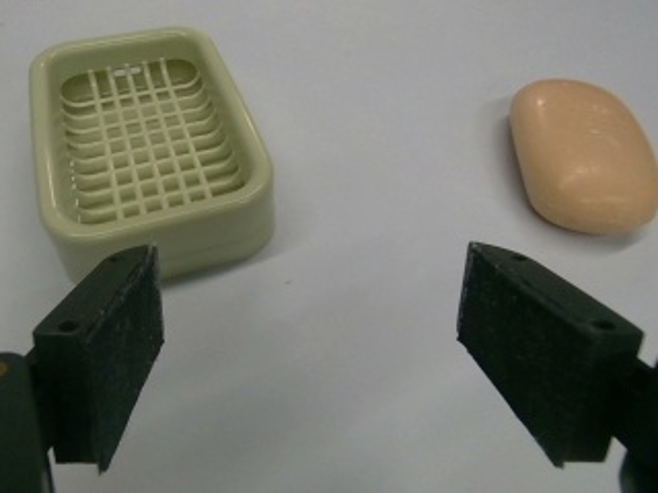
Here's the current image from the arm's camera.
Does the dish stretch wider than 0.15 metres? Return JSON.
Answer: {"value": false}
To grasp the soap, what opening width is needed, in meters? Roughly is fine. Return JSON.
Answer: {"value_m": 0.06}
